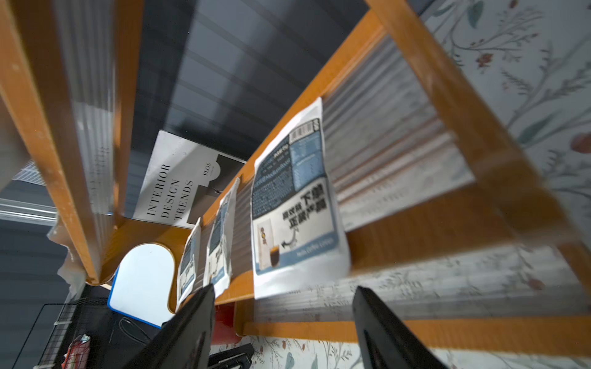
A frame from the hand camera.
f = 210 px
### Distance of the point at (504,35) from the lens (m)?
0.208 m

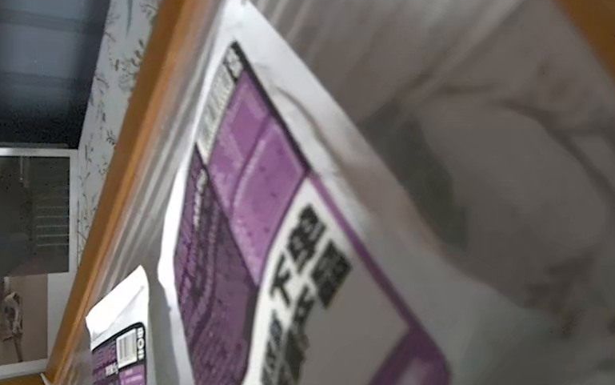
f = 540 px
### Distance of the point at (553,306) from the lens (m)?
0.089 m

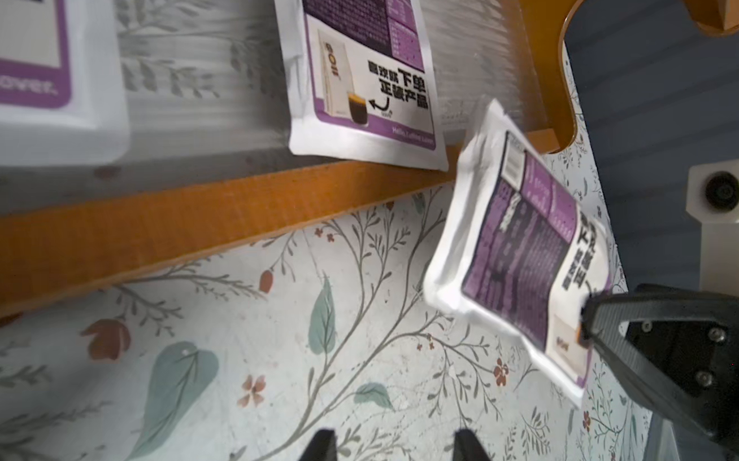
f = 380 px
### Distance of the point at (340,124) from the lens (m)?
0.152 m

